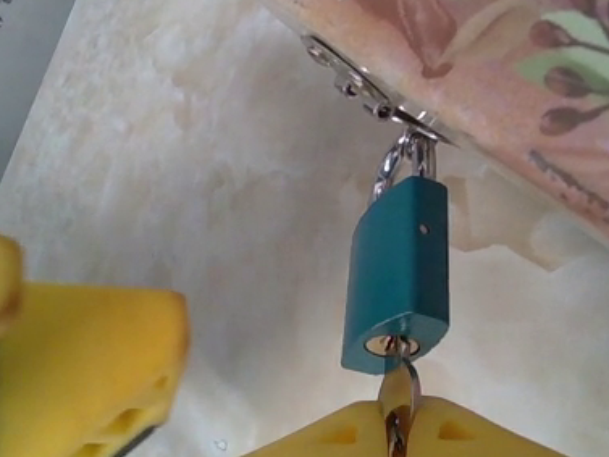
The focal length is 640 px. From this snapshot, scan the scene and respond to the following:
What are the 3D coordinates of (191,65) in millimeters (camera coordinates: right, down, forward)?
(-59, -86, 339)

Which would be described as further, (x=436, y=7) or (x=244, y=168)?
(x=244, y=168)

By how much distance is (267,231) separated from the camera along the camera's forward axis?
24.1 cm

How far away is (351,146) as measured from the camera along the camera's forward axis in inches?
8.49

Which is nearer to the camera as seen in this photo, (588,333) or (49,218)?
(588,333)

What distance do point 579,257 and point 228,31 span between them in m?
0.229

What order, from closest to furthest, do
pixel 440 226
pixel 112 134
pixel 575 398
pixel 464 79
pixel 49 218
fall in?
pixel 464 79
pixel 440 226
pixel 575 398
pixel 112 134
pixel 49 218

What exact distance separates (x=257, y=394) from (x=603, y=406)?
12.1cm

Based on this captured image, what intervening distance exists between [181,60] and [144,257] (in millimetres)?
112

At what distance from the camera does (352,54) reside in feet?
0.278

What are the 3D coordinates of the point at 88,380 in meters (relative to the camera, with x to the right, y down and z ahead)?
(-0.050, 0.035, 0.157)

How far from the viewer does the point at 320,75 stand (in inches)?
9.56

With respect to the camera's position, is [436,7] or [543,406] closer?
[436,7]

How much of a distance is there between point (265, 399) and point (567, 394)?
10.8cm

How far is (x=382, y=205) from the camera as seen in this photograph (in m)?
0.099

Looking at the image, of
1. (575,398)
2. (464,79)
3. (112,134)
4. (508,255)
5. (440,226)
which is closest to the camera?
(464,79)

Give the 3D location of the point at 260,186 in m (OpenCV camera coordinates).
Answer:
(-0.016, -0.017, 0.253)

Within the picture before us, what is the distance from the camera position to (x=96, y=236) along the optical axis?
0.371 meters

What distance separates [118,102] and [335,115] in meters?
0.225

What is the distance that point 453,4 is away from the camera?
0.226ft

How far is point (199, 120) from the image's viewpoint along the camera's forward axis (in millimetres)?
313

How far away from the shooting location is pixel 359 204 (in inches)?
8.04

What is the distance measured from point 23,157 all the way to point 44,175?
77 mm
